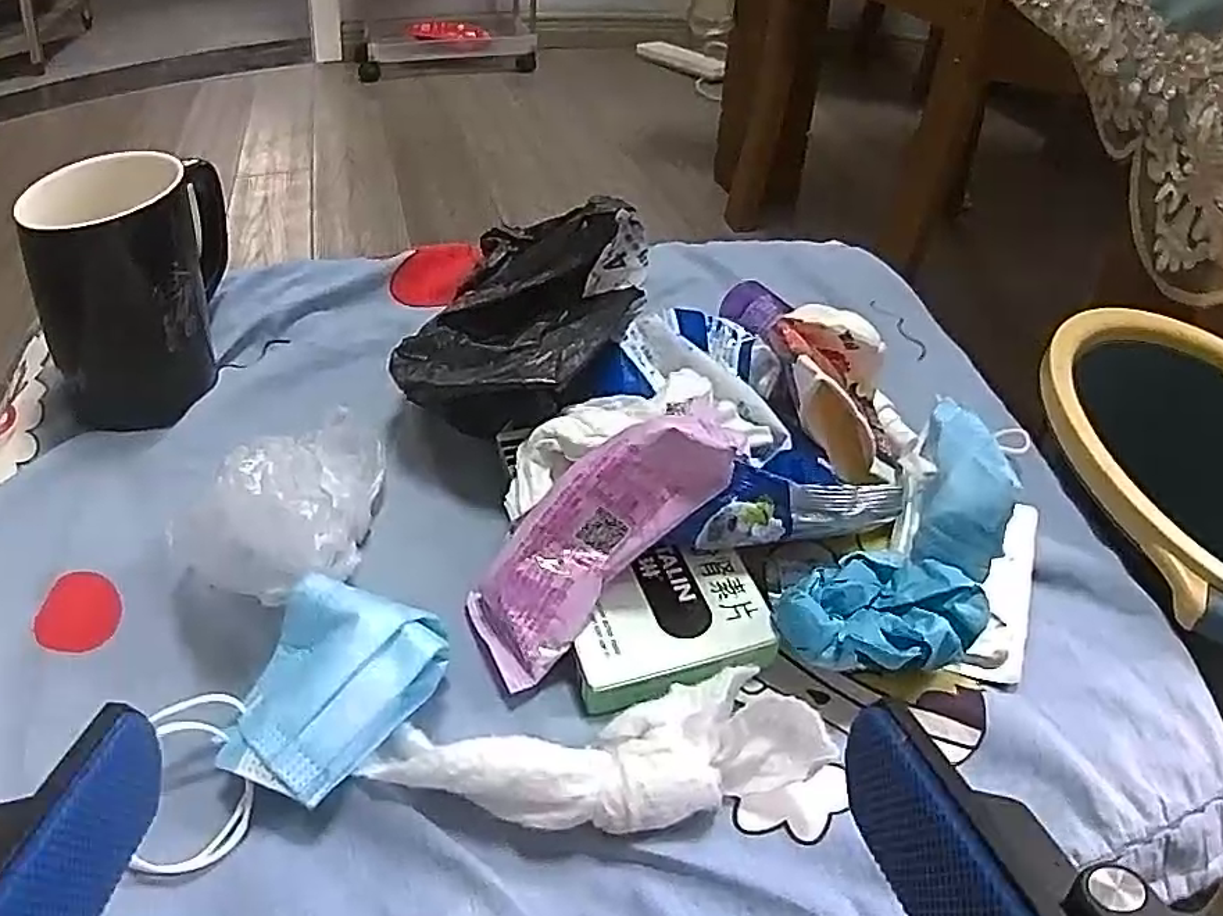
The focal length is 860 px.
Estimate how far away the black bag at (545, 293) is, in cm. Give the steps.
True span ≈ 11.6 cm
Edges: (447, 420), (618, 200)
Span in pixels = √((618 - 447)² + (420 - 200)²) = 279 px
Distance = focal length × true span / span in pixels = 860 × 11.6 / 279 = 35.8 cm
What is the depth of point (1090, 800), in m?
0.235
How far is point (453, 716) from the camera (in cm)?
27.8
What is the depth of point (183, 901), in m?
0.224
